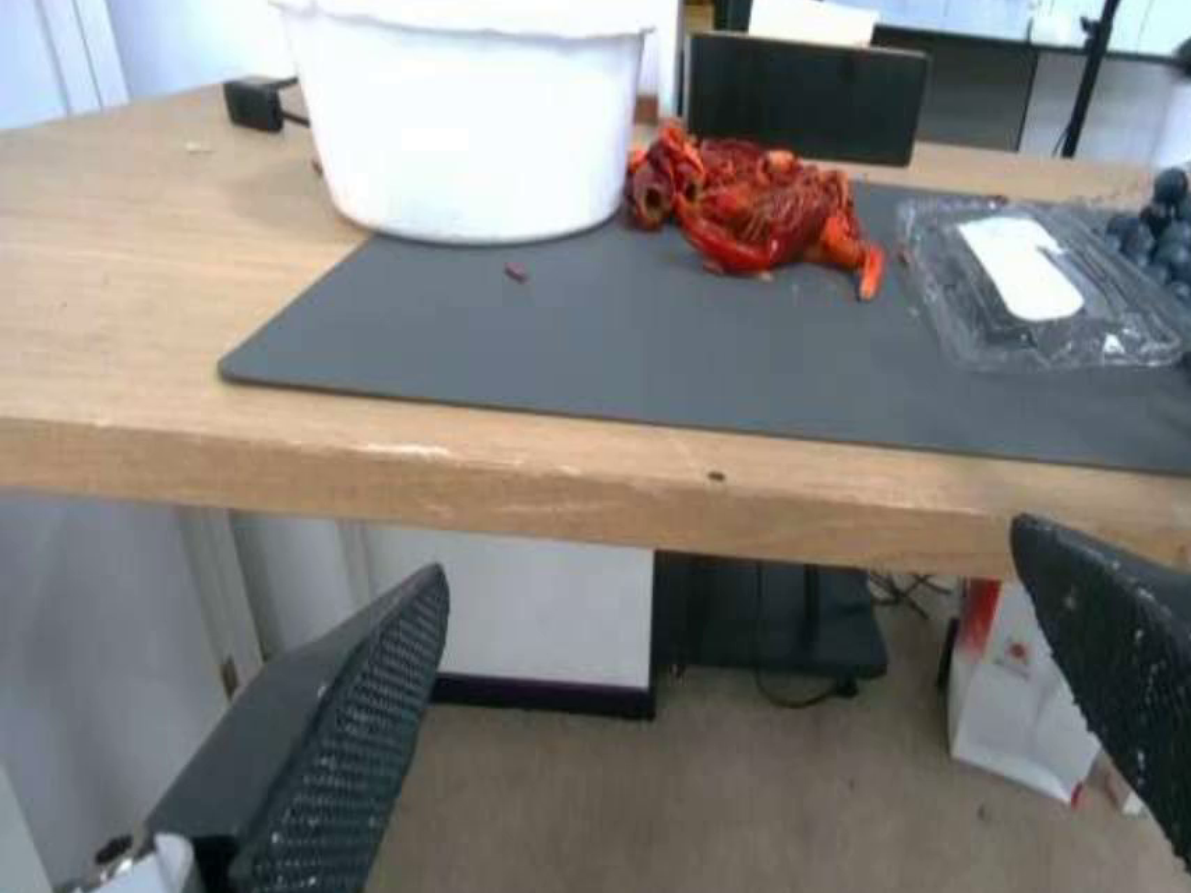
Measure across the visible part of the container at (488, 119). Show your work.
Real size ~ 18.1 cm
Edges: (310, 119), (632, 119)
Apparent size = 632 - 310 = 322 px
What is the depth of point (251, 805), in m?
0.070
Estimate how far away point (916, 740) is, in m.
1.179
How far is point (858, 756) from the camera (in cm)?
114.7
